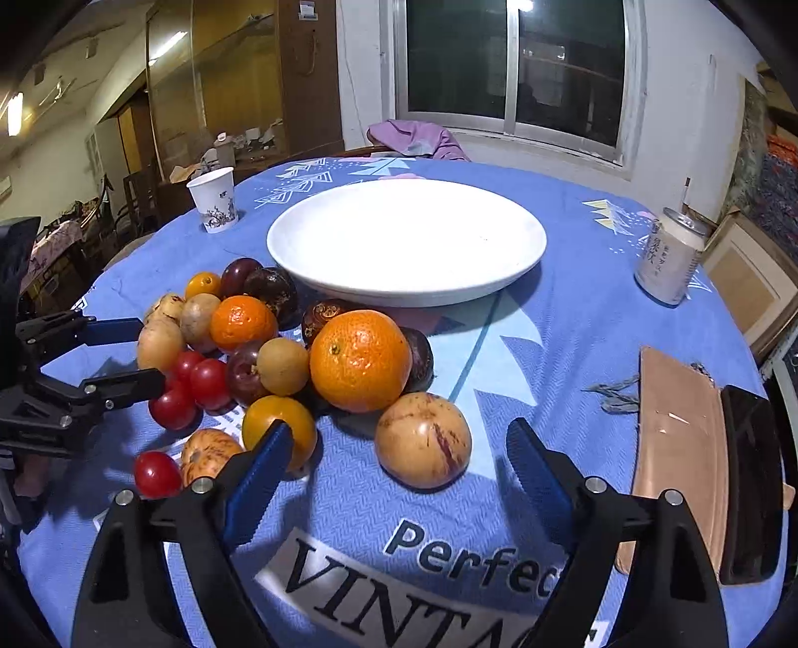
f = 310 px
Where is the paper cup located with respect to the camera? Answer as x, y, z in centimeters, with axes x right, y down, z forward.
(-25.3, -20.2, 32.0)

